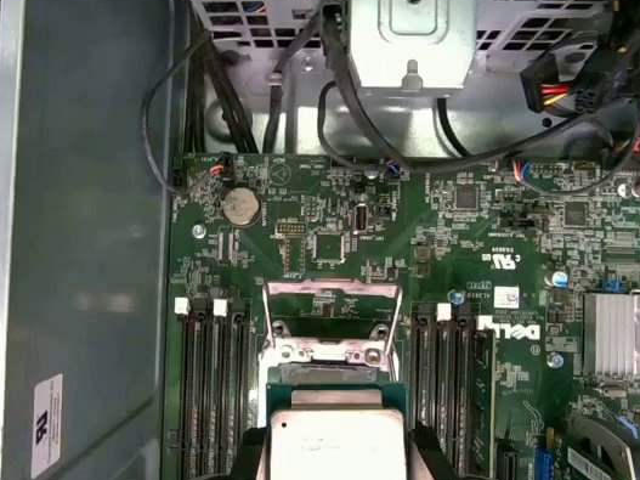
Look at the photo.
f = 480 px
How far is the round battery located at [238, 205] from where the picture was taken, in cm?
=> 26.2 cm
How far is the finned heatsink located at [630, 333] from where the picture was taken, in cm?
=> 24.3 cm
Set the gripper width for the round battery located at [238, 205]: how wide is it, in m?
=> 0.023 m
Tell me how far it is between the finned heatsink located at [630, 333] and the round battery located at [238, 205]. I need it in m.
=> 0.213 m
